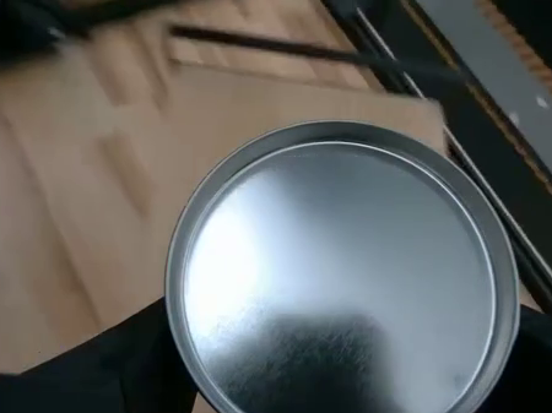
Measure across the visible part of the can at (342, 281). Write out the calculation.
Physical span ≈ 6.9 cm
Edges: (166, 281), (517, 281)
Span in pixels = 517 − 166 = 351 px
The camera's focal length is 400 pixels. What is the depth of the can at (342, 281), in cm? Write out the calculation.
Depth = focal length × physical span ÷ span in pixels = 400 × 6.9 ÷ 351 = 7.9 cm
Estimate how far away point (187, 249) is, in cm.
8.1
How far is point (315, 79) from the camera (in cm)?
46.9
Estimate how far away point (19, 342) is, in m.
0.334
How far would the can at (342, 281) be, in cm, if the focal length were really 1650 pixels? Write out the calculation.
Depth = focal length × physical span ÷ span in pixels = 1650 × 6.9 ÷ 351 = 32.4 cm
